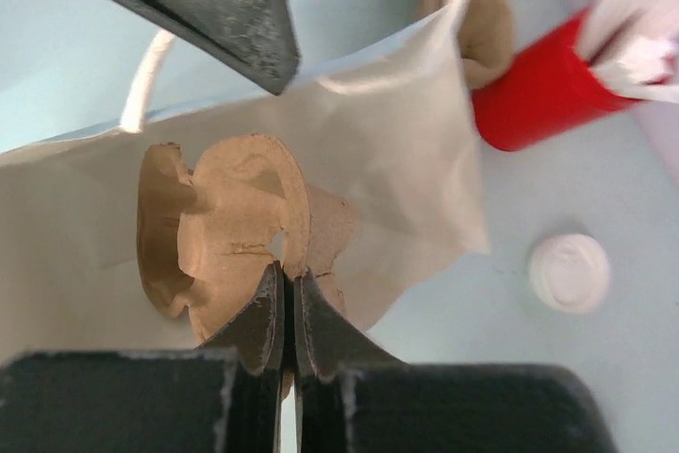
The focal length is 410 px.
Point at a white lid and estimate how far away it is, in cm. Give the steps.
Location: (569, 264)
Edge pixels: (570, 235), (570, 311)
Span in the image = 311 - 235 = 76 px
Actual span ≈ 8.9 cm
Depth = focal length · actual span / span in the image = 410 · 8.9 / 76 = 48.0 cm
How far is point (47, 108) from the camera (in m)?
0.387
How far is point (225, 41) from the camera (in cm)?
12.5
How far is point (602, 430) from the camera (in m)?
0.030
